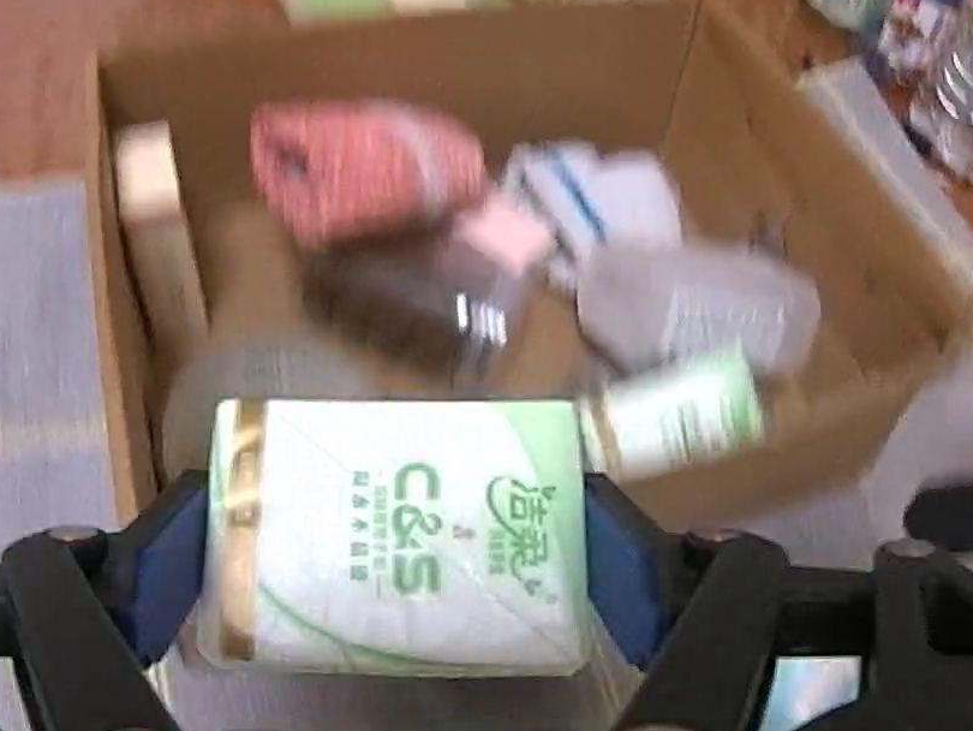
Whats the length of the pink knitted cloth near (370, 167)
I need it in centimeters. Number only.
9.3
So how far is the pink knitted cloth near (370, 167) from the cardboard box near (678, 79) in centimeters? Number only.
19.0
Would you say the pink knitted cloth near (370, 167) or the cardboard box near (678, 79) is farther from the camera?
cardboard box
